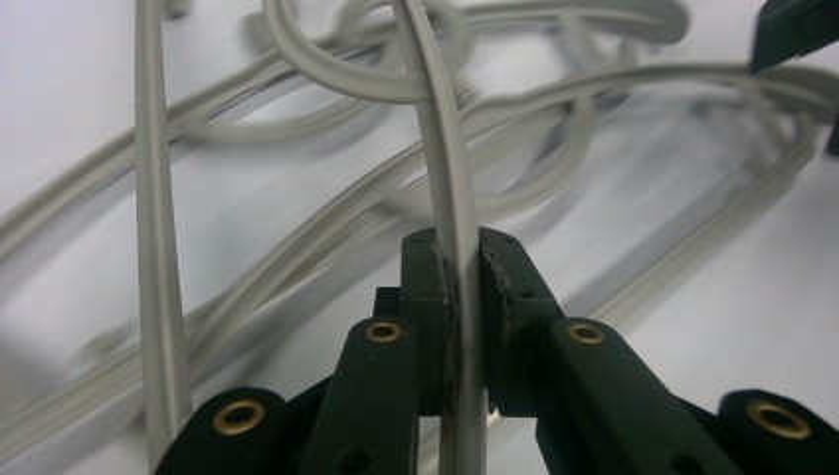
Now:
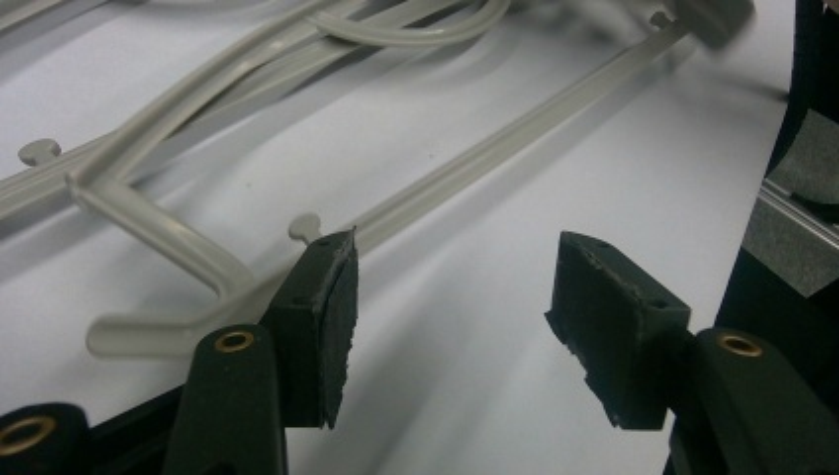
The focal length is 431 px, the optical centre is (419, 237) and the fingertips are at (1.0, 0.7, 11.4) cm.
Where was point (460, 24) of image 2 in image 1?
[529, 188]
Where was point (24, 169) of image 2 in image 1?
[89, 368]
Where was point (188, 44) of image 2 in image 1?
[244, 191]
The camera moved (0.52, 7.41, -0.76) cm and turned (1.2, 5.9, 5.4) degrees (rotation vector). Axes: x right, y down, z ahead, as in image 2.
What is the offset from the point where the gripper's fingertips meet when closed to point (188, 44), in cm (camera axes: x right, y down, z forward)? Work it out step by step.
Match in image 1: (244, 191)
Lens distortion: small
Without the rotation = (244, 191) rotated by (-1.2, -5.9, -5.4) degrees = (187, 218)
Parallax in y = 218 - 44 = 174 px
Pixels from centre = 218 - 237 = -19 px
Depth = (focal length * move down - pixels from centre * move ahead) / parallax = (431 * 7.41 - (-19) * (-0.76)) / 174 = (3193.71 - 14.44) / 174 = 3179.27 / 174 = 18.3 cm
Right of the camera = (x - centre x) * depth / focal length = (188 - 419) * 18.3 / 431 = -9.8 cm
Down from the camera = (y - centre y) * depth / focal length = (44 - 237) * 18.3 / 431 = -8.2 cm
From the fingertips = (right, down, depth) - fingertips = (-9.8, -8.2, 18.3) - (1.0, 0.7, 11.4) = (-10.8, -8.9, 6.9) cm
Between the fingers? no
